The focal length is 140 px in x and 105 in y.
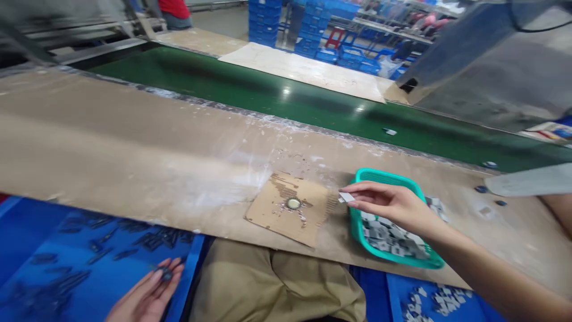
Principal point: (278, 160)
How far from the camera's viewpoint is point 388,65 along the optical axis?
2502mm

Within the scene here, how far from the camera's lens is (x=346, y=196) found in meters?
0.232

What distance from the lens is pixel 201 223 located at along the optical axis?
25.4cm

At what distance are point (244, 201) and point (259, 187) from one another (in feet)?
0.150

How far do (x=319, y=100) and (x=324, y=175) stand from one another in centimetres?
41.7

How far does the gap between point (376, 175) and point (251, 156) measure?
299 millimetres

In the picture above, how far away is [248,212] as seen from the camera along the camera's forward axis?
0.904 feet

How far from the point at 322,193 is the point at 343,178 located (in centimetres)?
9.0

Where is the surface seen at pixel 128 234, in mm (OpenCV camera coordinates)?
(-410, 268, 388)

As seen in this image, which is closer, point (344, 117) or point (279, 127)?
point (279, 127)

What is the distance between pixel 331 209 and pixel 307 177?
4.08 inches

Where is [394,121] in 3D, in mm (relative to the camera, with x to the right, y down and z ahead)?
(473, -212, 578)

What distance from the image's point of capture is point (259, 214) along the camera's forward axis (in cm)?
27.6

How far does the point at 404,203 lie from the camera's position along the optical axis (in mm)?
196

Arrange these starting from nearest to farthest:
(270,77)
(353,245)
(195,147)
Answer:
(353,245) < (195,147) < (270,77)

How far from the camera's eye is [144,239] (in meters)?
0.383

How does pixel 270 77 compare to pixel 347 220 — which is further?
pixel 270 77

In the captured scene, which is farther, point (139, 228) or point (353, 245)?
point (139, 228)

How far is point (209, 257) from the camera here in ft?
1.122

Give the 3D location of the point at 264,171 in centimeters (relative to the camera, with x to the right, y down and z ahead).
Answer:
(-3.2, 3.4, 33.7)

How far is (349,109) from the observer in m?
0.563

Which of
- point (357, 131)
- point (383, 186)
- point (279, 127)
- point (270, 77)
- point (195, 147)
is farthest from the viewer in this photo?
point (270, 77)

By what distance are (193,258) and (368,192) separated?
0.399 metres
